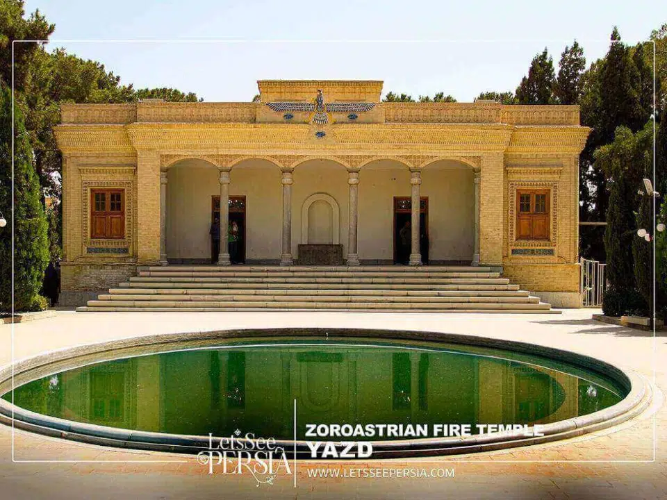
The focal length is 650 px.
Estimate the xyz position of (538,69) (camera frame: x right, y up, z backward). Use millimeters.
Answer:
(9062, 7989, -28641)

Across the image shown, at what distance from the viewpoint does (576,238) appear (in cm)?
1842

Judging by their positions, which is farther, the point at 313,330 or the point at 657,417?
the point at 313,330

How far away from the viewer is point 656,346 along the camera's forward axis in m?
9.85

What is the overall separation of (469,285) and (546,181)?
416 centimetres

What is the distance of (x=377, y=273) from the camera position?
17.4 meters

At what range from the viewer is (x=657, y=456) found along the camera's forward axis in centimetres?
463

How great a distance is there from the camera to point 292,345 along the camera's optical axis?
1076 centimetres

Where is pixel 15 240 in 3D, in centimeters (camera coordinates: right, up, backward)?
(-669, 20, -1366)

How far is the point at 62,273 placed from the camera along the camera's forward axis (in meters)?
18.5

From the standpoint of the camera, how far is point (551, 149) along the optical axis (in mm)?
18359

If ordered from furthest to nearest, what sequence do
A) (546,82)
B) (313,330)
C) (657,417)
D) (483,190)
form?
(546,82) → (483,190) → (313,330) → (657,417)

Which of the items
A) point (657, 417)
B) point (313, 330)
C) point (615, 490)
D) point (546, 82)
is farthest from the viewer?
point (546, 82)

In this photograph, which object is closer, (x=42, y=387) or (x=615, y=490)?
(x=615, y=490)

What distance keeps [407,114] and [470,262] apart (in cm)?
538

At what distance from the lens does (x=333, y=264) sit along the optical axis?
19.2m

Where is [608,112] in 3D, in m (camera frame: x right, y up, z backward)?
(11.05, 5.52, -26.09)

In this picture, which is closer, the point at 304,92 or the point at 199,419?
the point at 199,419

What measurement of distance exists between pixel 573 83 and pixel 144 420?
27.3 m

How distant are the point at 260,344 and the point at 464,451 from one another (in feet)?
21.1

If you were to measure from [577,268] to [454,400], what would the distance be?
12763 mm

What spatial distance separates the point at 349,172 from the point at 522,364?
10.4 meters

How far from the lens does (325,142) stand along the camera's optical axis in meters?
18.3
